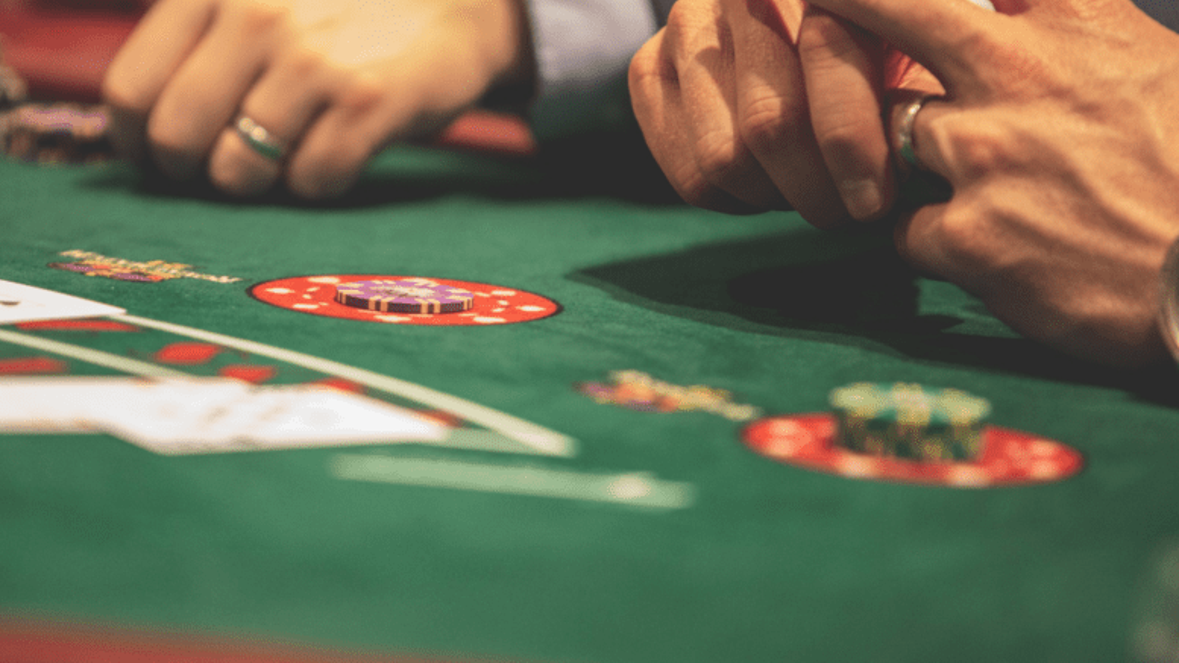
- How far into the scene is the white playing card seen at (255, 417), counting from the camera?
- around 52.2 centimeters
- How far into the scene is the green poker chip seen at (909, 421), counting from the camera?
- around 52.3 centimeters
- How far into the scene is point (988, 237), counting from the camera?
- around 64.1 centimeters
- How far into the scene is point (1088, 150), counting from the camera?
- around 63.0 centimeters
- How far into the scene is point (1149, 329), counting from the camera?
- around 60.8 centimeters
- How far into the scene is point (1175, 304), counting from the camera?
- around 58.8 centimeters
